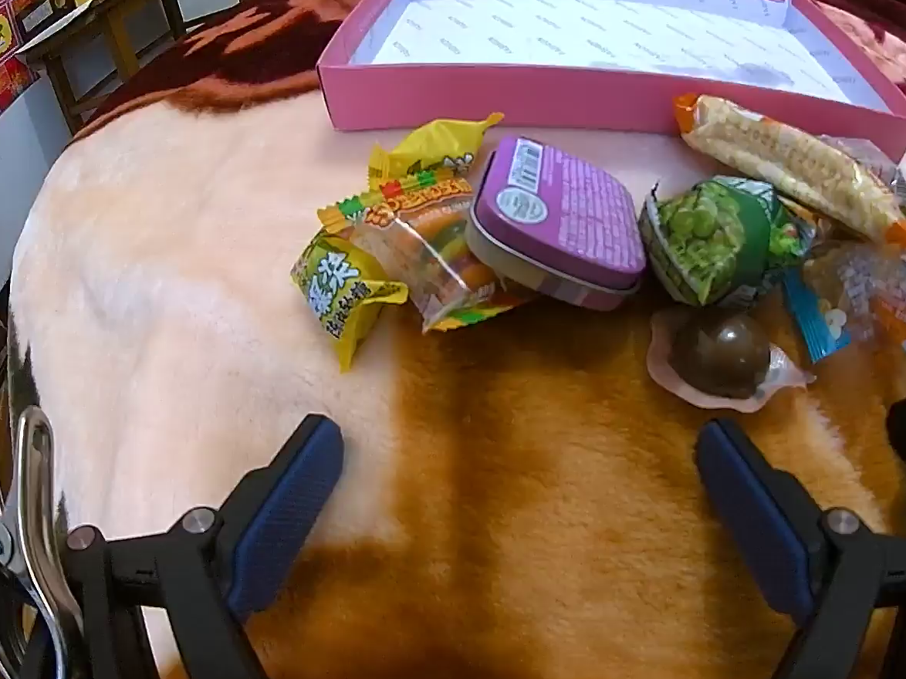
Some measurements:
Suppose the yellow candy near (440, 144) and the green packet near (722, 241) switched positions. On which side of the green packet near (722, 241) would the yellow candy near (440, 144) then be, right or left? Right.
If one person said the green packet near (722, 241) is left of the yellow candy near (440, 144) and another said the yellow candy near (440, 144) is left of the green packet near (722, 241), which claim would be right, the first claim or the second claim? The second claim.
